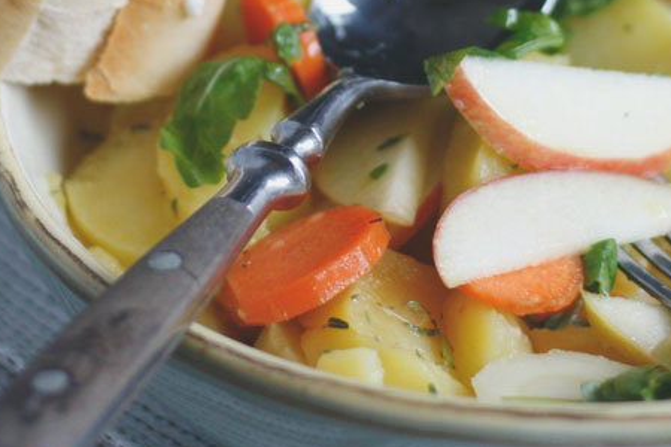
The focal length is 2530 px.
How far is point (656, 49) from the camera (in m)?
0.534
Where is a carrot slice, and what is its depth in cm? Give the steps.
Pixel: (304, 264)
Edges: (224, 306), (383, 222)
Span in pixels = √((383 − 224)² + (306 − 222)²) = 180 px
Actual span ≈ 3.4 cm
Distance from the camera = focal length × actual span ÷ span in pixels = 2530 × 3.4 ÷ 180 = 47.8 cm
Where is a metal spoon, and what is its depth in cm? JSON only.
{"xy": [375, 52], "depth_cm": 52.8}
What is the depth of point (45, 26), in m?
0.499
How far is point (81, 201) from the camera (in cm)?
50.7
